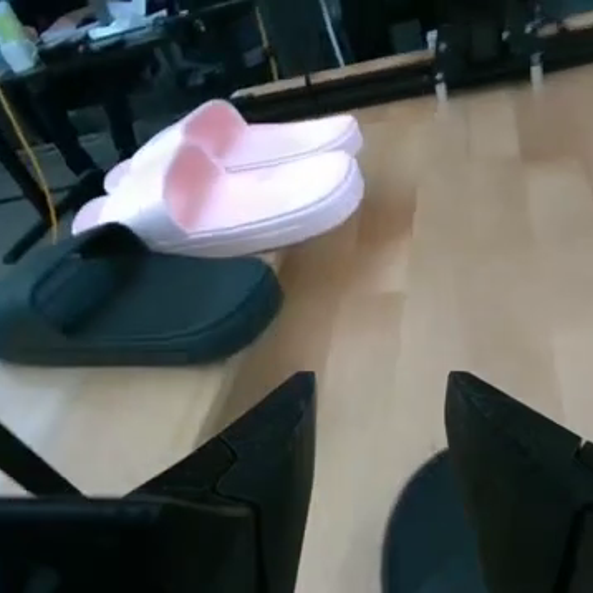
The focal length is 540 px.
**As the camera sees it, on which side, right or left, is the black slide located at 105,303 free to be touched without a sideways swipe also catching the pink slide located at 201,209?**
left

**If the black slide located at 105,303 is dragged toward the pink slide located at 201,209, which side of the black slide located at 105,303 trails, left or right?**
left

